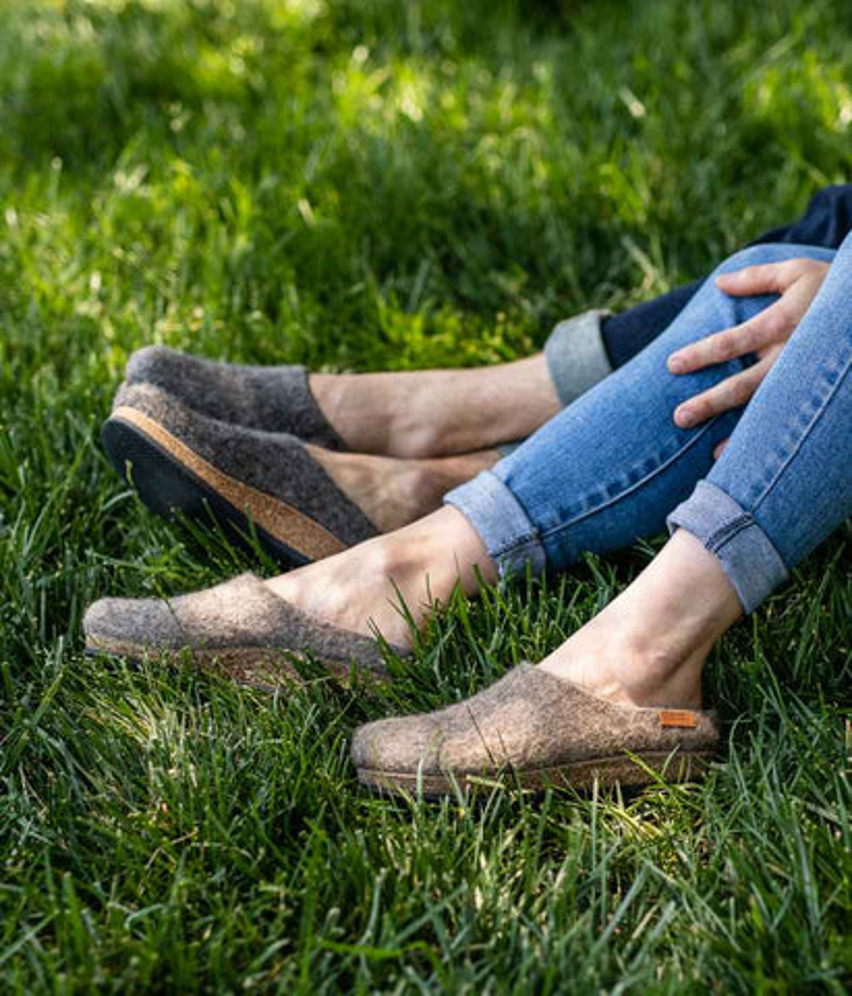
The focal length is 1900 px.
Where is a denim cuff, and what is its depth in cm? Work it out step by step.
Position in the image: (732, 542)
Opposite edges: (693, 492), (772, 590)
Size in pixels = sqrt((772 - 693)^2 + (590 - 492)^2) = 126 px
True size: about 9.3 cm
Distance = focal length * true size / size in pixels = 1900 * 9.3 / 126 = 140.2 cm
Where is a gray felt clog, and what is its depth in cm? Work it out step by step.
Position in the image: (531, 739)
Opposite edges: (353, 748), (718, 735)
Size in pixels = sqrt((718 - 353)^2 + (748 - 735)^2) = 365 px
True size: about 26.3 cm
Distance = focal length * true size / size in pixels = 1900 * 26.3 / 365 = 136.9 cm
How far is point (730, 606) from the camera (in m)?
1.42
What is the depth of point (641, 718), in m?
1.38
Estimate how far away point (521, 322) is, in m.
2.00
